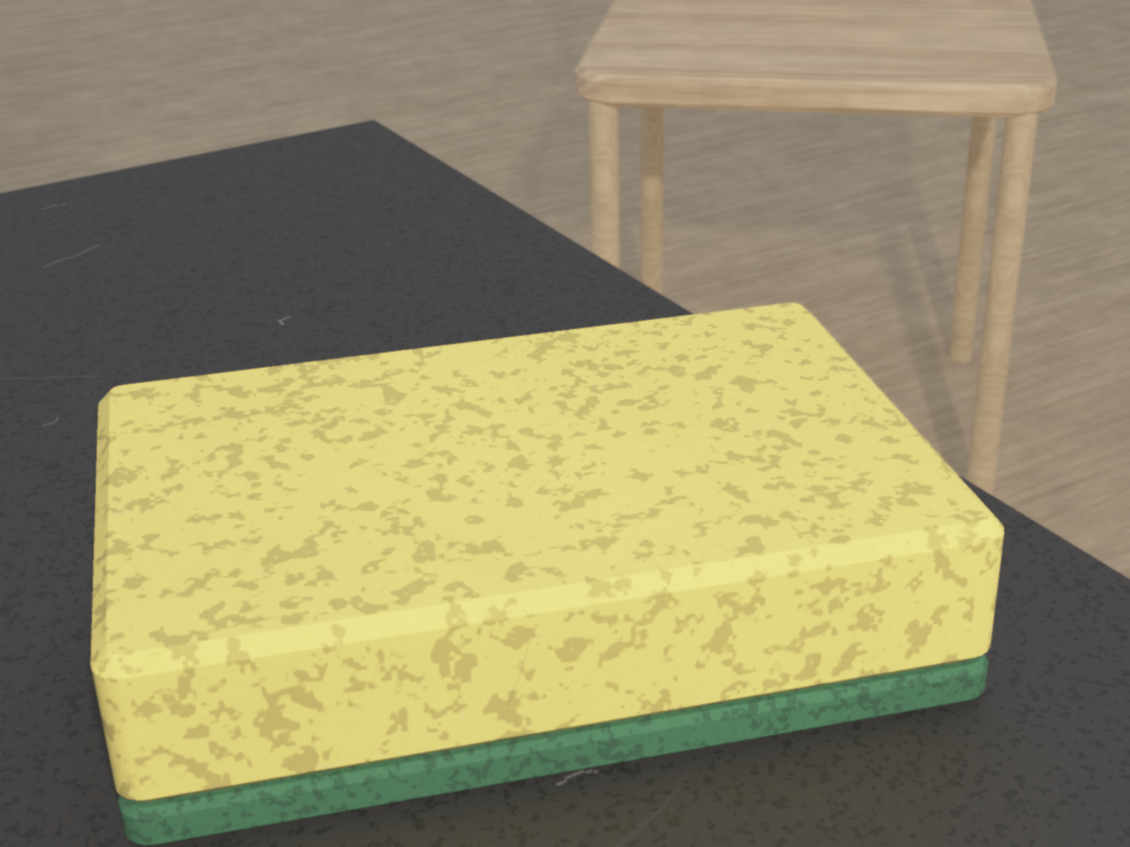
the camera and the sponge at (515, 566) less than 3.9 inches apart? (Y/N)
N
For the log: distance between the sponge at (515, 566) and the spot at (705, 336)? Tell me briefly.
The distance is about 2.8 inches.
distance the spot at (686, 727) and the spot at (774, 664)
Tell me briefly.
It's about 0.5 inches.
Tell me how far into the scene the spot at (774, 664) sits, measured from the camera. Tell me briefly.
Depth: 8.1 inches.
Which one is farther, camera-wise: the spot at (705, 336) or the spot at (645, 673)? Tell me briefly.
The spot at (705, 336) is deeper.
Work out how far the spot at (913, 470) is from the camera's viewpoint. Tell me briefly.
8.5 inches or so.
What distance is there between the spot at (645, 673) and the spot at (24, 66)? Tell me briefly.
approx 130.3 inches
